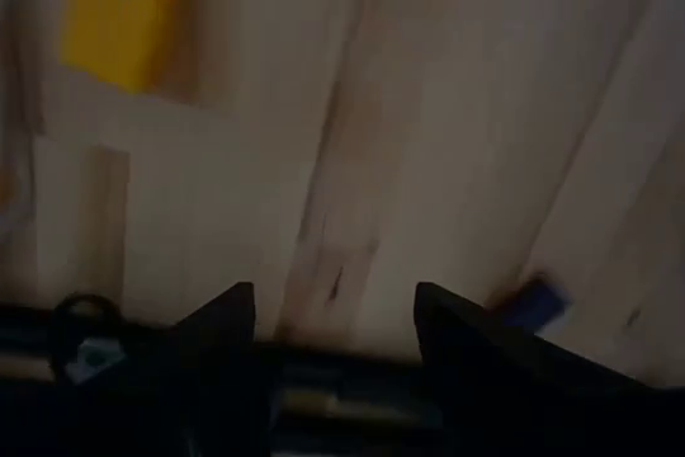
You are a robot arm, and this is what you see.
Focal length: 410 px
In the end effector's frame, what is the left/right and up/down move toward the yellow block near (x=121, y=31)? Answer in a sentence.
Aligning the claw with the yellow block near (x=121, y=31) in the gripper's frame takes 8.3 centimeters to the left and 7.5 centimeters up.
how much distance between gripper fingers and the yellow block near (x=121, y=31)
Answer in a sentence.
The distance from the fingertips to the yellow block near (x=121, y=31) is 13.9 centimeters.
